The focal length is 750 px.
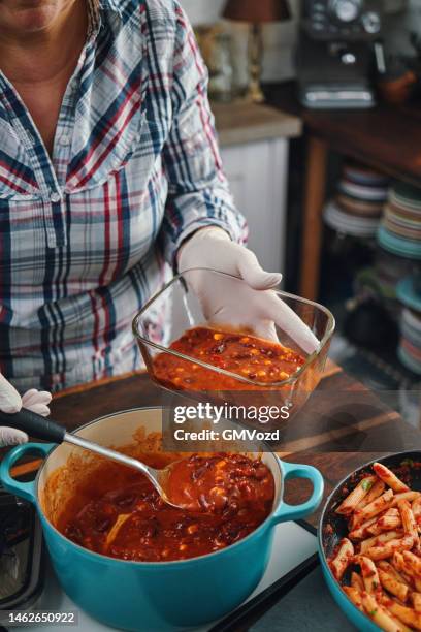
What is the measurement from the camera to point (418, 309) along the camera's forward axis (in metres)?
2.40

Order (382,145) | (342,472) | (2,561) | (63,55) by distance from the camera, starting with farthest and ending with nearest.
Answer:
1. (382,145)
2. (63,55)
3. (342,472)
4. (2,561)

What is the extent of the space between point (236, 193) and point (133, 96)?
4.24 ft

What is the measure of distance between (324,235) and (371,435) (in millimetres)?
1966

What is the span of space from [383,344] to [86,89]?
1.87m

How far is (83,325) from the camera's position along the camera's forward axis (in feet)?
4.63

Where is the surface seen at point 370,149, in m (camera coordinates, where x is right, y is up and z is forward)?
(0.50, 0.52, 2.37)

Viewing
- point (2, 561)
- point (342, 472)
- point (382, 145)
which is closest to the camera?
point (2, 561)

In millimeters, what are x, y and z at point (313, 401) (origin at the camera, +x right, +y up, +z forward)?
(161, -134, 1185)

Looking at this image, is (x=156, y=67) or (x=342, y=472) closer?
(x=342, y=472)

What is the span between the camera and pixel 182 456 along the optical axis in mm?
1020

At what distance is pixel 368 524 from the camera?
3.05ft

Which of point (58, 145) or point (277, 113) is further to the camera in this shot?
point (277, 113)

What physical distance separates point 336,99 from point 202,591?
2.26 m

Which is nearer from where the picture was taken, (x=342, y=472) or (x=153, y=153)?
(x=342, y=472)

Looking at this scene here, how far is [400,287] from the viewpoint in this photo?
8.17ft

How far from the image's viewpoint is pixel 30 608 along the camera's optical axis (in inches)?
33.4

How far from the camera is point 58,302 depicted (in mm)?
1365

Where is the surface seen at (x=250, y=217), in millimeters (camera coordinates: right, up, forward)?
(142, 352, 2689)

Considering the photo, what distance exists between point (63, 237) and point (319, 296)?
6.53ft

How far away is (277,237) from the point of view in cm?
279

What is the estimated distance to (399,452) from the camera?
101 cm

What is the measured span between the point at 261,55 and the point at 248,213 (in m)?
0.67
